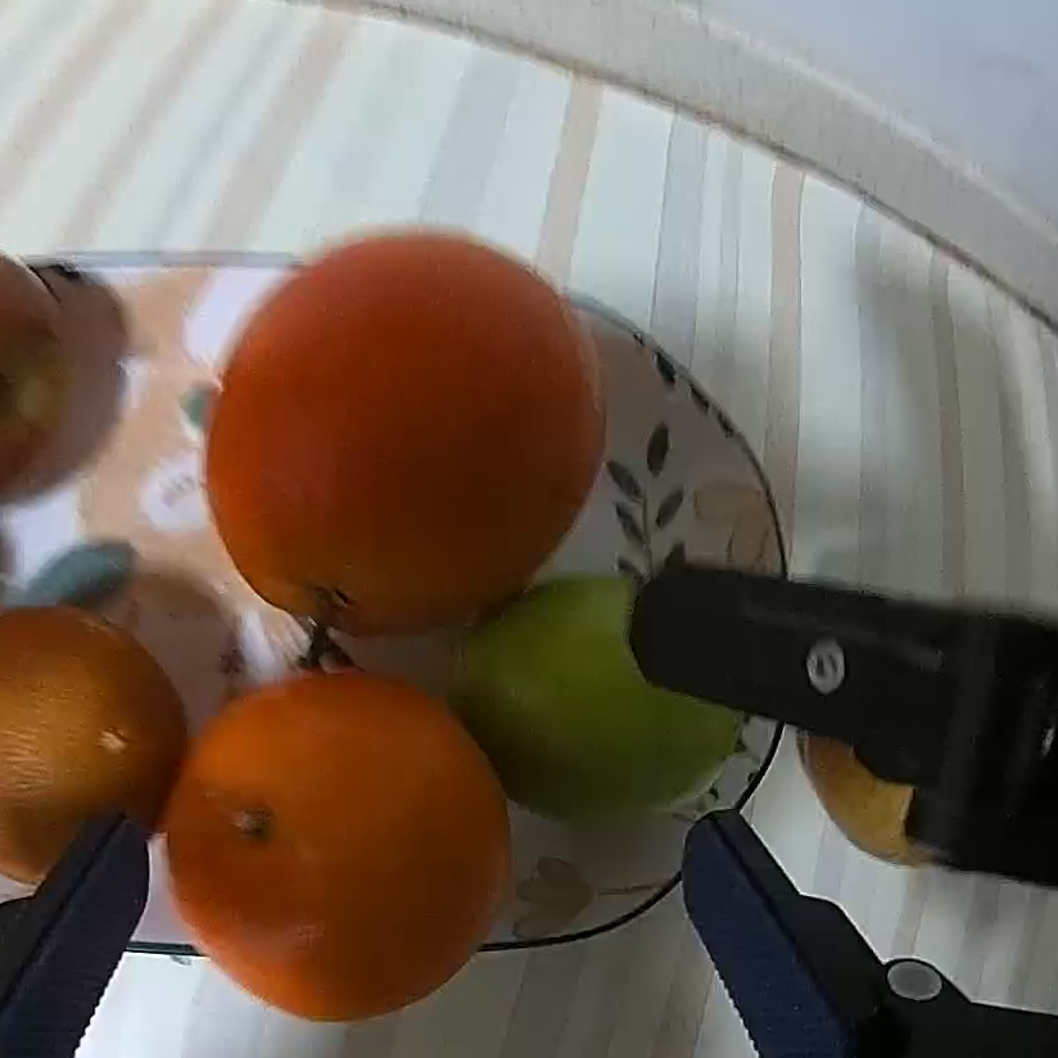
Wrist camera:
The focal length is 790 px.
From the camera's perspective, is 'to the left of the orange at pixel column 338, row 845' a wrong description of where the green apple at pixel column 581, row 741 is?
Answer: yes
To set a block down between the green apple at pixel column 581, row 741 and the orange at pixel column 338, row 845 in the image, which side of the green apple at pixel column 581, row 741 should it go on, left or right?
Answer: left
